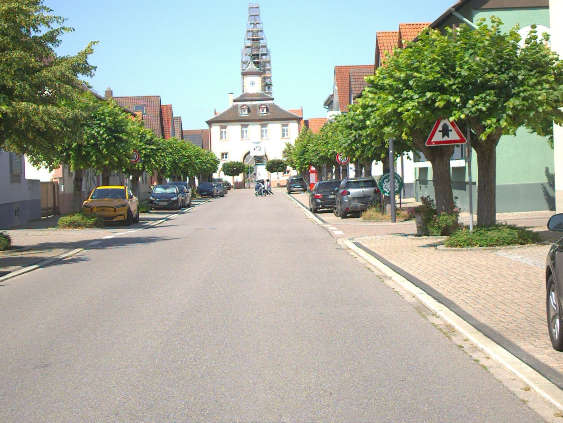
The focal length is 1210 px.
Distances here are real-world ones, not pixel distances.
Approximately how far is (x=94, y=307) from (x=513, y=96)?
10789 millimetres

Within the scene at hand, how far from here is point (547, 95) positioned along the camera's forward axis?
74.5 ft

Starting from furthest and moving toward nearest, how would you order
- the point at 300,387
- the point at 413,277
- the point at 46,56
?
the point at 46,56 > the point at 413,277 > the point at 300,387

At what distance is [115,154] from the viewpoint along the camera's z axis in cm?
4456

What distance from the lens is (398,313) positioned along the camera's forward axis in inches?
561

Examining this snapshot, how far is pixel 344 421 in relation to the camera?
7.87 m

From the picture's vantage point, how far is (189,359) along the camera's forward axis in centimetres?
1059

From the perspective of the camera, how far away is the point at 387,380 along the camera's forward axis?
9.52 metres

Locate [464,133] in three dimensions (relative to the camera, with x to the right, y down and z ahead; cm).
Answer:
(369, -156, 2432)

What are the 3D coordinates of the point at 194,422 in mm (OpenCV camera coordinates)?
(-566, 1356, 7804)

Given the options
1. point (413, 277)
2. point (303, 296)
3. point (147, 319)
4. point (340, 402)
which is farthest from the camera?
point (413, 277)

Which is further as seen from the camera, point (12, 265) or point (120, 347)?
point (12, 265)

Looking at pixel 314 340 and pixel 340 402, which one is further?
pixel 314 340

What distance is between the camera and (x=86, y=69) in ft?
99.2

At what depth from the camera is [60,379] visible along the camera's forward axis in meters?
9.65

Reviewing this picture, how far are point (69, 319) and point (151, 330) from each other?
177cm

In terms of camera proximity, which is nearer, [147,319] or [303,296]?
[147,319]

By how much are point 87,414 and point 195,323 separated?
5.17m

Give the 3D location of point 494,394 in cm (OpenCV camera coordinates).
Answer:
(156, 134, 889)

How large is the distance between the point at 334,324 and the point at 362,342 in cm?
119

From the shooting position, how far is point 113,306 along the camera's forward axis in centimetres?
1522

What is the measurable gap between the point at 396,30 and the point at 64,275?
2111 inches

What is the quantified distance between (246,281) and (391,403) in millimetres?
10160
